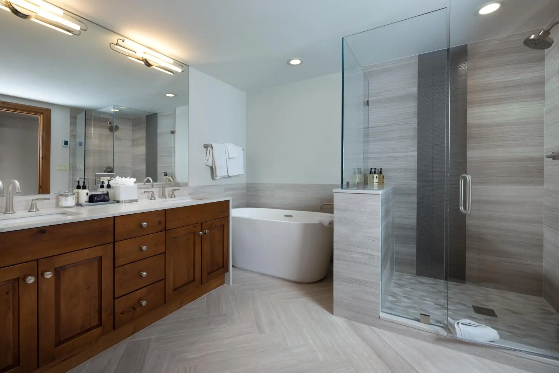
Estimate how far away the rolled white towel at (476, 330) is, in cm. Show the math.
Edges: (454, 326), (499, 335)
Physical size ~ 27.8 cm
Size in the image = sqrt((499 - 454)**2 + (335 - 326)**2) = 46 px
Focal length ~ 250 px
Distance = focal length * physical size / size in the image = 250 * 27.8 / 46 = 151.1 cm
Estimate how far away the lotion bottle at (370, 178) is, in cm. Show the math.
Edges: (370, 167), (370, 188)
Physical size ~ 17.6 cm
Size in the image = 188 - 167 = 21 px
Distance = focal length * physical size / size in the image = 250 * 17.6 / 21 = 209.5 cm
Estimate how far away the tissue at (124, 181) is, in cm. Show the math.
Edges: (111, 180), (135, 181)
Physical size ~ 20.1 cm
Size in the image = sqrt((135 - 111)**2 + (181 - 180)**2) = 24 px
Distance = focal length * physical size / size in the image = 250 * 20.1 / 24 = 209.4 cm
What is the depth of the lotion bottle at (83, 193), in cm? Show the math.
Edges: (82, 184), (83, 203)
Physical size ~ 13.9 cm
Size in the image = sqrt((83 - 82)**2 + (203 - 184)**2) = 19 px
Distance = focal length * physical size / size in the image = 250 * 13.9 / 19 = 182.9 cm
